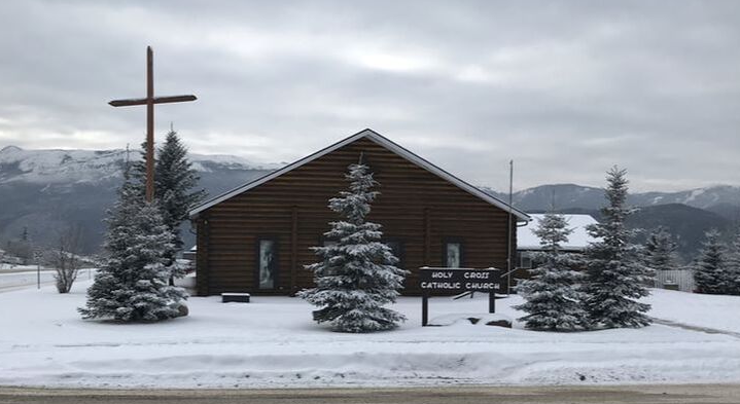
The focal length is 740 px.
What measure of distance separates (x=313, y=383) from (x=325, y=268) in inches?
275

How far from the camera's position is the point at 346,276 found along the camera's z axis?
1842 centimetres

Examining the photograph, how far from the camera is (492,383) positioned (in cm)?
1219

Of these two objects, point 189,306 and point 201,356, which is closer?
point 201,356

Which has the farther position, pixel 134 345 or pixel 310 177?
pixel 310 177

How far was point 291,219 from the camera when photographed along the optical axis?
2800 cm

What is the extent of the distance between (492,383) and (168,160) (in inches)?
1140

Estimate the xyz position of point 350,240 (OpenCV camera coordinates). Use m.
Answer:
(-0.49, 0.96, 18.61)

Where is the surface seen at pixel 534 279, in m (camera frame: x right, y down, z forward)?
(4.31, 2.02, 19.33)

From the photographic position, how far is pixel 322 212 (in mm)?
28238

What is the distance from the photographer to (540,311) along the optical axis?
60.6ft

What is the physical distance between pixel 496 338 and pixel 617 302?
4.67 metres

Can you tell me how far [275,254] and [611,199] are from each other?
13375 mm

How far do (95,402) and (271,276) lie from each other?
18.1 metres

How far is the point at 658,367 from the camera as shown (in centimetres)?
1327

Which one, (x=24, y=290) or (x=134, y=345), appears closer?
(x=134, y=345)

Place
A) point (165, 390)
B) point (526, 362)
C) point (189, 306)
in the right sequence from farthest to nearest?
point (189, 306) → point (526, 362) → point (165, 390)

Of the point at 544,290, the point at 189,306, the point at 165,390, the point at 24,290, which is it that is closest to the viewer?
the point at 165,390

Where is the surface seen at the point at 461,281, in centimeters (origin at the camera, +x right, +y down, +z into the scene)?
(233, 202, 1882)

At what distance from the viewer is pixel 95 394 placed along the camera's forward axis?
10.5 m

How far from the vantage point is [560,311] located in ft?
60.2

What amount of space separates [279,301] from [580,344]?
13.3m

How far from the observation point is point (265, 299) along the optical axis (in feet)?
87.4
